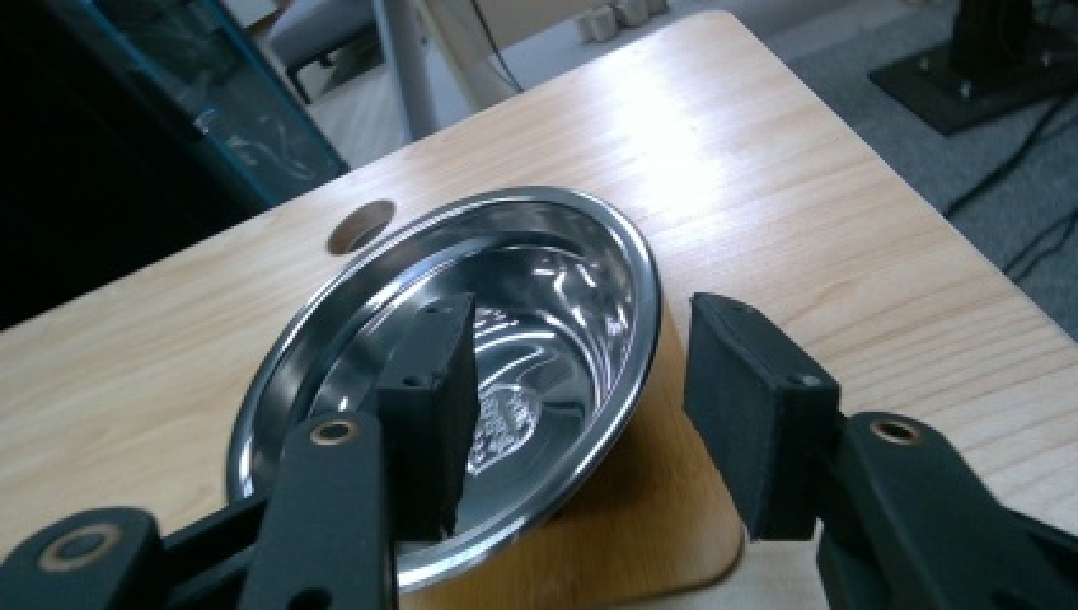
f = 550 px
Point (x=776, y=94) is 0 cm above the tabletop.
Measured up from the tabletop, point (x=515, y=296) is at 2 cm.
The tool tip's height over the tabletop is 7 cm.
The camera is 15 cm above the tabletop.
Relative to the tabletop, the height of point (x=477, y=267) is 3 cm.
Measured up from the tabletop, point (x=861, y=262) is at 0 cm.
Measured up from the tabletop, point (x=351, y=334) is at 3 cm.
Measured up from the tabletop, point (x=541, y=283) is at 2 cm.
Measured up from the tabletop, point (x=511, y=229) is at 4 cm.
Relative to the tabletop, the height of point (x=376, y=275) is 4 cm.
